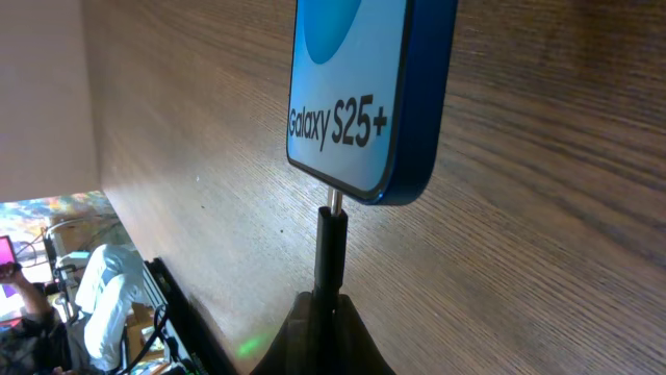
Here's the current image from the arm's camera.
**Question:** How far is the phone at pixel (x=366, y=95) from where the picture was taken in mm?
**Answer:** ~61 mm.

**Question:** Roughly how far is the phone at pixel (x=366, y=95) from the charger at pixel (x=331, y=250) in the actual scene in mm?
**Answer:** ~37 mm.

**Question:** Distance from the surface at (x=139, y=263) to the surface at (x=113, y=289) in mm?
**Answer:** ~168 mm.

